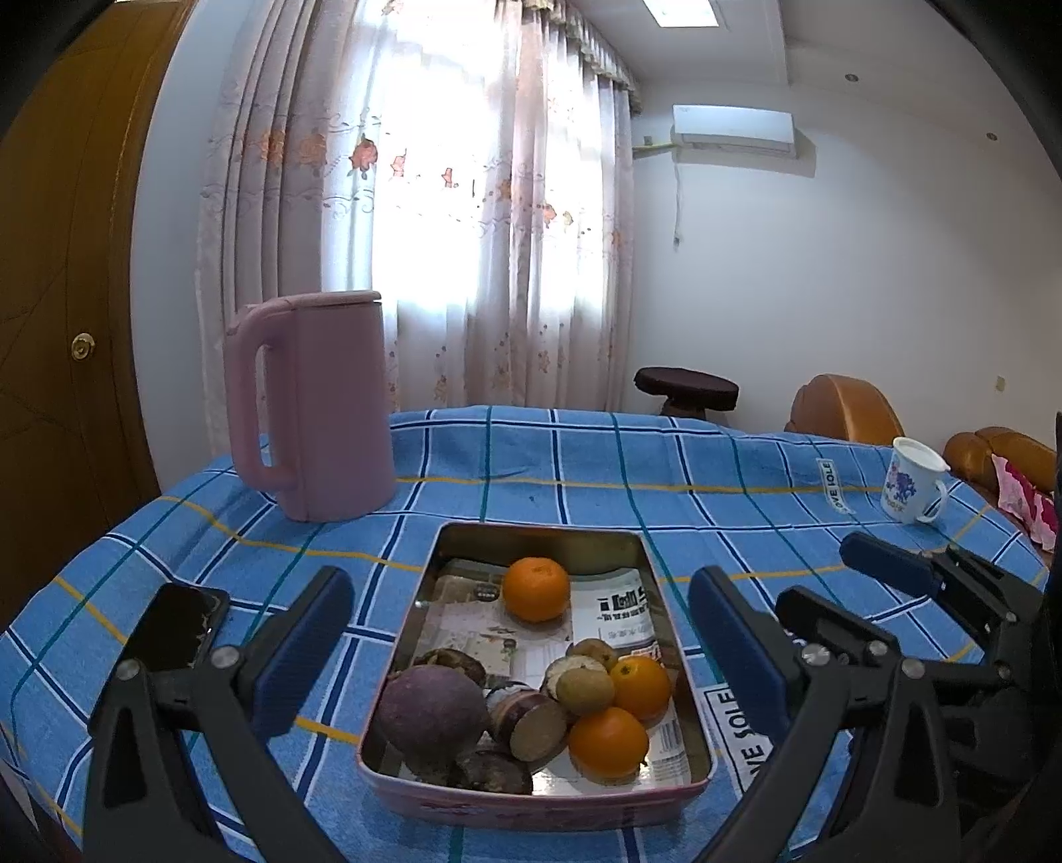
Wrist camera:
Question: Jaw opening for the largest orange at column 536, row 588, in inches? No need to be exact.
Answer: ~2 in

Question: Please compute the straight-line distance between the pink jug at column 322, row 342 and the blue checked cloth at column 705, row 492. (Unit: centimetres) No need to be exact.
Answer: ~44 cm

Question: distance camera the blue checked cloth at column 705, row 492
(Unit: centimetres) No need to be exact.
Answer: ~44 cm

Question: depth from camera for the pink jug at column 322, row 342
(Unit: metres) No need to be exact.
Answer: ~0.31 m

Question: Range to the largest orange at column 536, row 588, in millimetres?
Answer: ~252 mm

